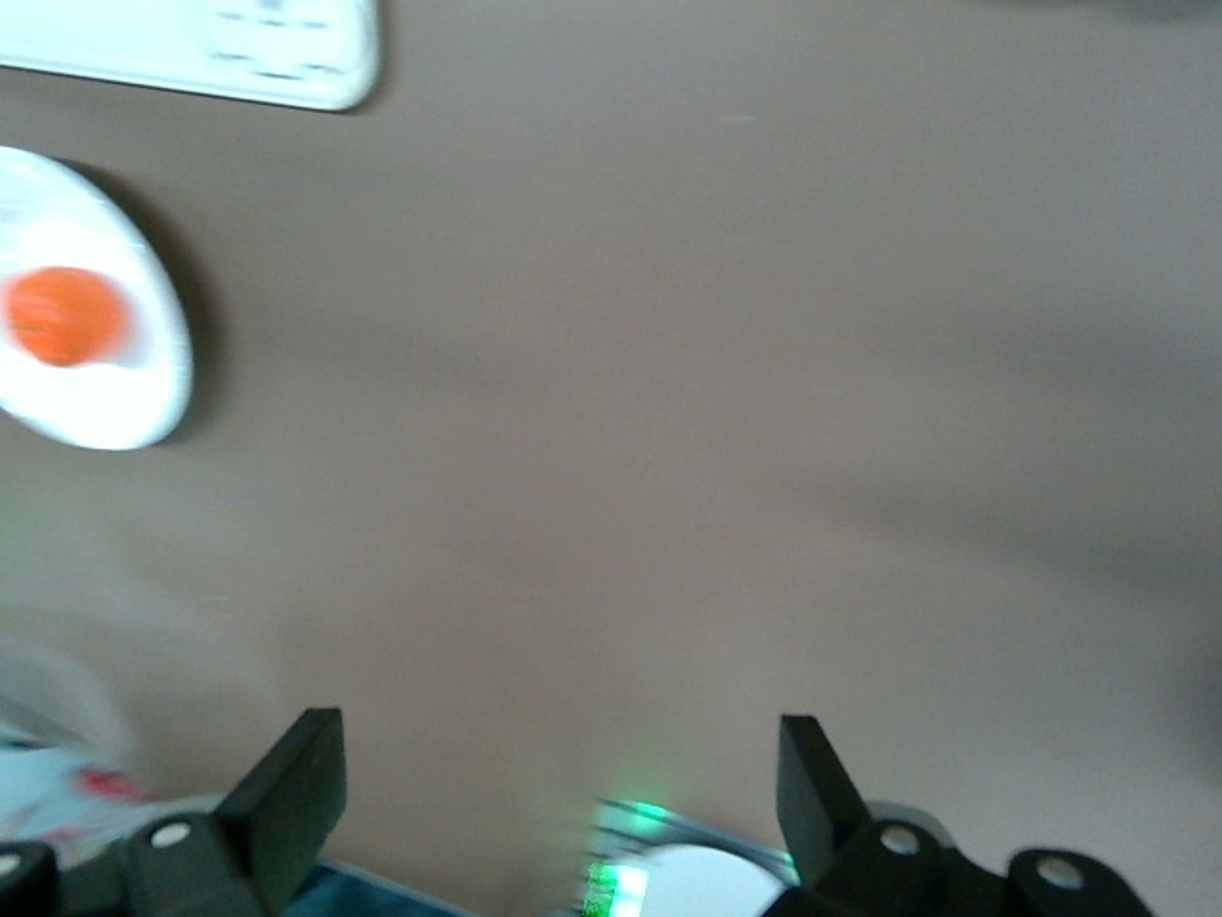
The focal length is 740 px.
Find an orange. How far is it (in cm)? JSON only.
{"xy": [67, 316], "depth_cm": 51.6}
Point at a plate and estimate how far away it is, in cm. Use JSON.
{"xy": [134, 392], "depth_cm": 56.7}
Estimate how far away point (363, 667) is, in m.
0.674
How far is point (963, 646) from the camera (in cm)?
49.8
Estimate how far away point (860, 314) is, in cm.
42.5
